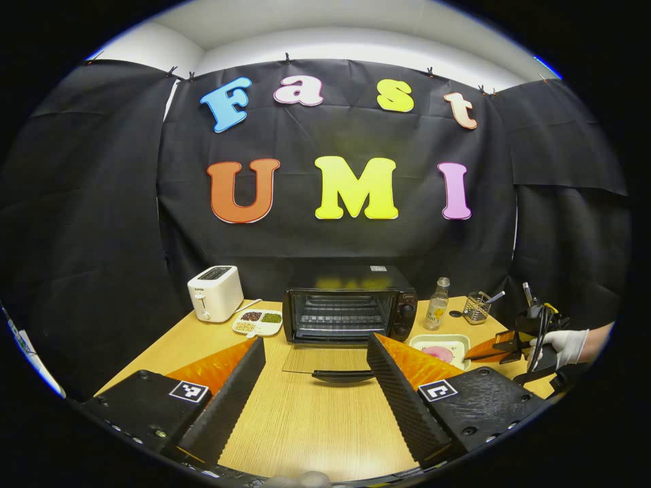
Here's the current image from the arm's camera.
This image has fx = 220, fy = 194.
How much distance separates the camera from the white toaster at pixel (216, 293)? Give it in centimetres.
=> The depth is 55.6cm.
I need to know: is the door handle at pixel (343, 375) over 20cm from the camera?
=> yes
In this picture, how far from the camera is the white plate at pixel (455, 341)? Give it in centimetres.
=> About 46.1cm.
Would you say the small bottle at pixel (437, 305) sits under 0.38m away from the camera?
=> no
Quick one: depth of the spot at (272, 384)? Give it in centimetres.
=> That's 35.3cm.
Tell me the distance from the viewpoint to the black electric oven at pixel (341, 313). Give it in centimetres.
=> It's about 59.8cm away.
